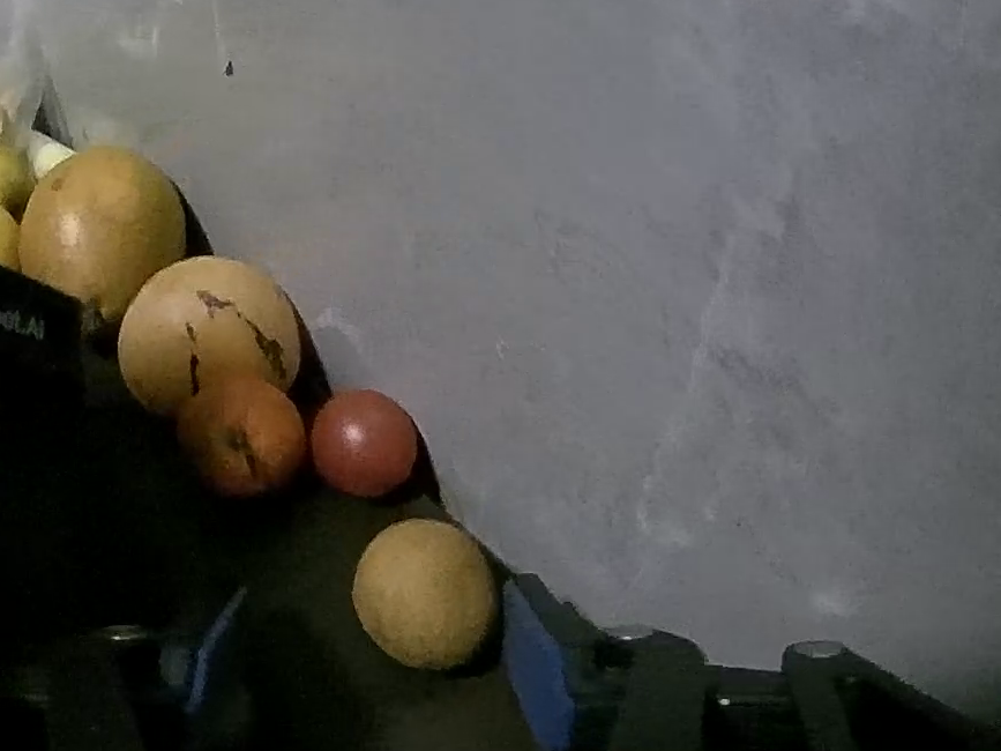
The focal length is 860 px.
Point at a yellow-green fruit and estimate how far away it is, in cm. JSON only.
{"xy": [421, 575], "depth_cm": 15.3}
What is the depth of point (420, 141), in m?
0.14
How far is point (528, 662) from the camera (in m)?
0.11
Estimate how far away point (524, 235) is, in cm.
13.0
